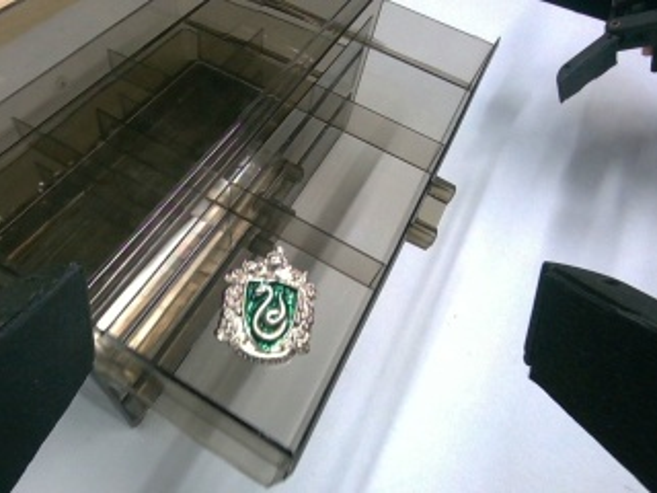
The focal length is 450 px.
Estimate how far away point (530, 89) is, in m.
0.37
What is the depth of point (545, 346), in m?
0.08
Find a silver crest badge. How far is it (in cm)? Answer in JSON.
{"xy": [267, 317], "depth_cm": 15.0}
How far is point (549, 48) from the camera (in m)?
0.40
